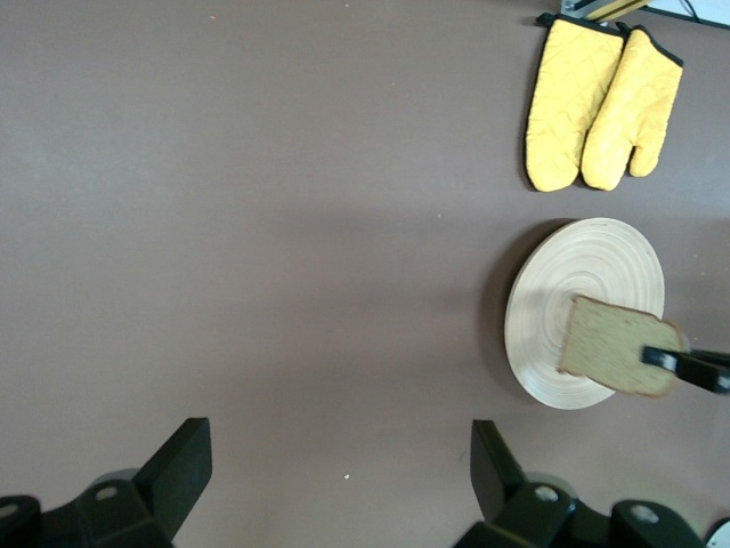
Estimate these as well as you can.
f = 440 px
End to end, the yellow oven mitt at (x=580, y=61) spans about 9.1 inches.
